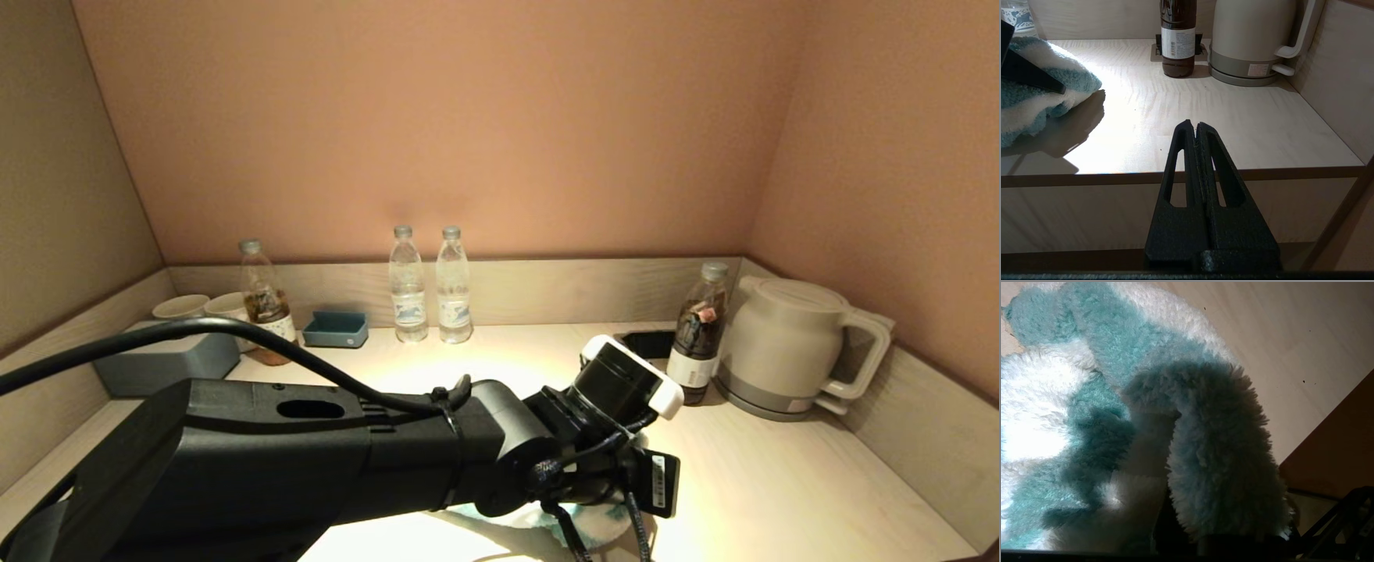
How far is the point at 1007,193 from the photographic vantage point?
28.3 cm

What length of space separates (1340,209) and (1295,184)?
0.317 feet

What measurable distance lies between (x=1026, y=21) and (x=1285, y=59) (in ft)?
1.967

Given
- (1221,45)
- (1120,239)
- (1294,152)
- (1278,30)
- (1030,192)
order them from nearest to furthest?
(1030,192) < (1294,152) < (1120,239) < (1278,30) < (1221,45)

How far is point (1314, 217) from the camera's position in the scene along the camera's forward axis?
364 millimetres

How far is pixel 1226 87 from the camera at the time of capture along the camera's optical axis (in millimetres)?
460

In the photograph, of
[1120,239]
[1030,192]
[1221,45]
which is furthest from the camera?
[1221,45]

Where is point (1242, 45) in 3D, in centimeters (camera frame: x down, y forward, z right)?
(-15.9, 42.3, 9.2)

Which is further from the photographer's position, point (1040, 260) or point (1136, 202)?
point (1040, 260)

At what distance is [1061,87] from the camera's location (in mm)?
295

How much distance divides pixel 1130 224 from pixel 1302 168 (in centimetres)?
23.3

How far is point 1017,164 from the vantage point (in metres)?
0.287

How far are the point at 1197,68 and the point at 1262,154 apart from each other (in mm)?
278

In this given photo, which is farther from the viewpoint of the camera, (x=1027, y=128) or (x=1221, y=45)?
(x=1221, y=45)

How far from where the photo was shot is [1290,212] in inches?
13.82

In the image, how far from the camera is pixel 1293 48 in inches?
15.84

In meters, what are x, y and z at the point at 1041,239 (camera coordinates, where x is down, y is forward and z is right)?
(0.142, 0.343, -0.206)

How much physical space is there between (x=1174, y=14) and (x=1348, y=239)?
43.6 cm

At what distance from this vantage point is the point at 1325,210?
1.161ft

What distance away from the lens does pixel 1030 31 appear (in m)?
0.604

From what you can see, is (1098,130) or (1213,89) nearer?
(1098,130)

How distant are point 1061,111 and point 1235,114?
258 millimetres

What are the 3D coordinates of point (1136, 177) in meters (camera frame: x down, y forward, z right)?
(0.043, 0.286, -0.058)
